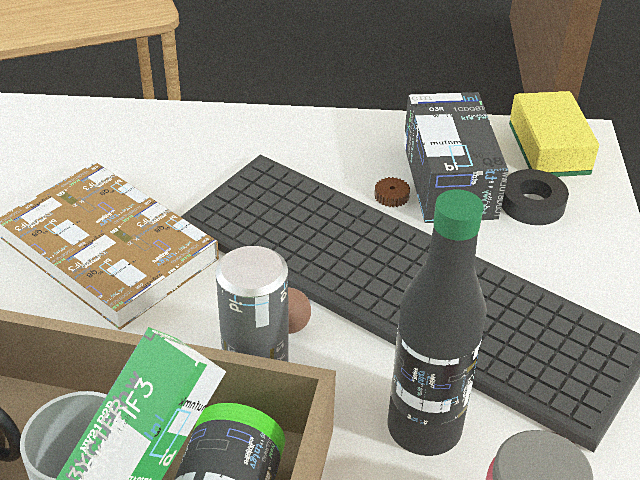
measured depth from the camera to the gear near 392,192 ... 944 millimetres
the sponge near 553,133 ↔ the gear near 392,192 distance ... 182 millimetres
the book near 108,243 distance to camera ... 862 millimetres
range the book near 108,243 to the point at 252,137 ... 233 millimetres
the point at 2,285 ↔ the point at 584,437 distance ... 521 millimetres
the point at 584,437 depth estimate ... 728 millimetres
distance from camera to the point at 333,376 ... 689 millimetres
